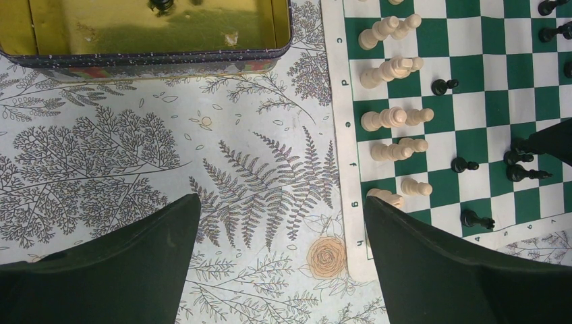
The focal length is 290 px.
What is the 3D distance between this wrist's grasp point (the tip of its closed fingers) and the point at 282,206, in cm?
10.3

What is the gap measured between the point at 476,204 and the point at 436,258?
10.77 inches

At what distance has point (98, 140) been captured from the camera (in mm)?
212

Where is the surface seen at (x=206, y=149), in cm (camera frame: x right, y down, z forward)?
(-6.5, -1.3, 23.3)

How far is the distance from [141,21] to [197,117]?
3.16 inches

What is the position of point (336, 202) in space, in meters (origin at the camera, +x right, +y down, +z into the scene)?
(0.044, 0.033, 0.263)

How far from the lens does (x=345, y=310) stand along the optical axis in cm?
27.1

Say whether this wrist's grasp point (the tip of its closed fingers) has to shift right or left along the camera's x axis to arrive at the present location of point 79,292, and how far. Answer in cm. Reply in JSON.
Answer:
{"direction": "left", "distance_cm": 4.3}

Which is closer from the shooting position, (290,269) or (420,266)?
(420,266)

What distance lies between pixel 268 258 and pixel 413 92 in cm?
20.6

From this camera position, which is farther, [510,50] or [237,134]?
[510,50]

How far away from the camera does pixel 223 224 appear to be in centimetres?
23.8

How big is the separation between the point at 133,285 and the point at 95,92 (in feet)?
0.598

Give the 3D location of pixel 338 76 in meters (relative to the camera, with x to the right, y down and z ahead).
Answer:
(0.045, -0.079, 0.257)

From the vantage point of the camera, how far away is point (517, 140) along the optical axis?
12.26 inches

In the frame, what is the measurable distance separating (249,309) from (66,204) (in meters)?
0.164

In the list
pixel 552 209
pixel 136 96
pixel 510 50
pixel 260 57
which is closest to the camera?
pixel 260 57

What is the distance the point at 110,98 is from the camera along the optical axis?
0.213 m

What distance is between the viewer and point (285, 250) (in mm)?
253

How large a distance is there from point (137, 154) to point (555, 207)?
443 millimetres

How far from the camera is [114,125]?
21.5 centimetres

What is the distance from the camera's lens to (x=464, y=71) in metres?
0.290

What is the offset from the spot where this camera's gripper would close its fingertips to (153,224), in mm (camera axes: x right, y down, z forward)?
(-44, 2, -50)

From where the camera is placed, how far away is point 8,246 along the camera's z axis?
201mm

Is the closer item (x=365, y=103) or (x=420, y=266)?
(x=420, y=266)

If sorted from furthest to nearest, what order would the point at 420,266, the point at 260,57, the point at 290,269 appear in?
the point at 290,269 > the point at 260,57 > the point at 420,266

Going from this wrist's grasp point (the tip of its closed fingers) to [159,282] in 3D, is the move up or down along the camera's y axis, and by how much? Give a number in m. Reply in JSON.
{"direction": "down", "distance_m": 0.022}
